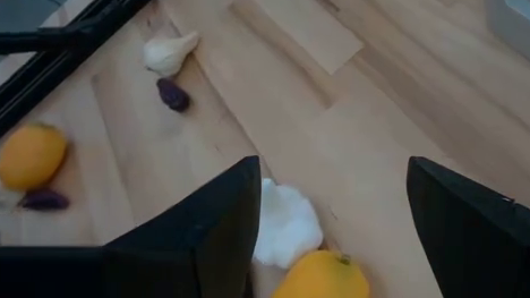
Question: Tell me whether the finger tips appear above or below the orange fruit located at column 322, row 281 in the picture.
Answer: Above

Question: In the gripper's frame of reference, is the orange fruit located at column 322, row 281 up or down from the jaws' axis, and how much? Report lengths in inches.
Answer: Down by 4.5 in

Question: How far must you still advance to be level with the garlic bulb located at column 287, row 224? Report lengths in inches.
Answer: Approximately 4.3 in

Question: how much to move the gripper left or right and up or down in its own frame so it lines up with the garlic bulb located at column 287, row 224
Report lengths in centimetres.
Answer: Left by 2.2 cm, down by 10.4 cm

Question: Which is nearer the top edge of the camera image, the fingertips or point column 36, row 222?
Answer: The fingertips

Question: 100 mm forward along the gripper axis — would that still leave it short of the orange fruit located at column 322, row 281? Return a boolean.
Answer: False

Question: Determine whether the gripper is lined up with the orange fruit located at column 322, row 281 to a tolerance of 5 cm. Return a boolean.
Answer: False

